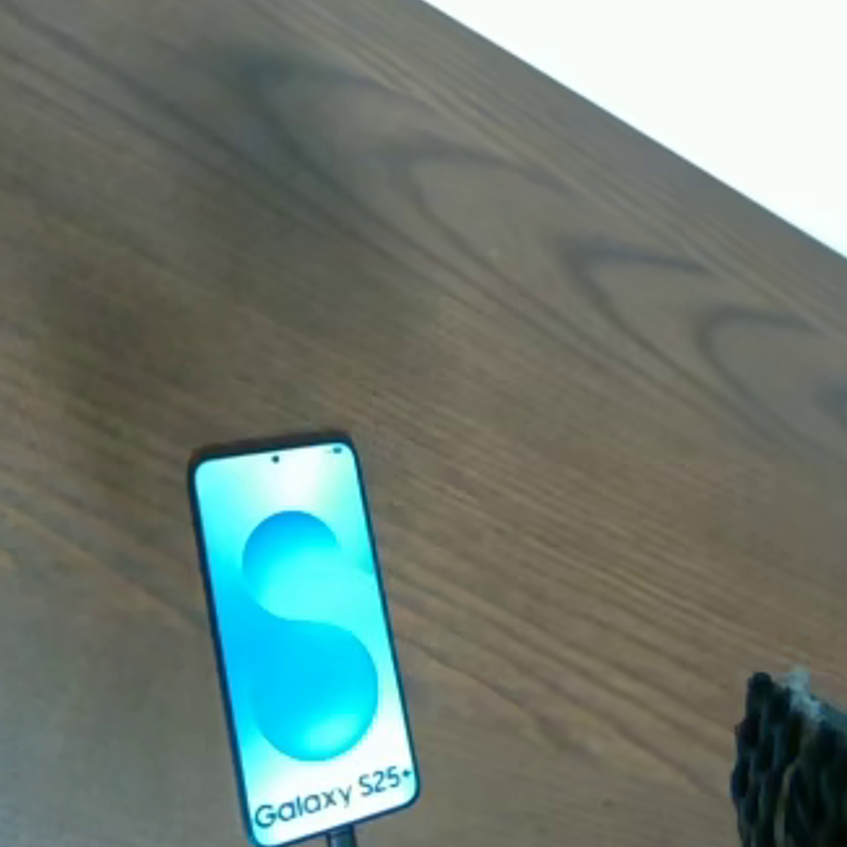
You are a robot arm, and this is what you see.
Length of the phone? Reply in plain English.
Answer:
158 mm.
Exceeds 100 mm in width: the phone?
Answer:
No.
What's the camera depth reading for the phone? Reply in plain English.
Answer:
The depth is 354 mm.
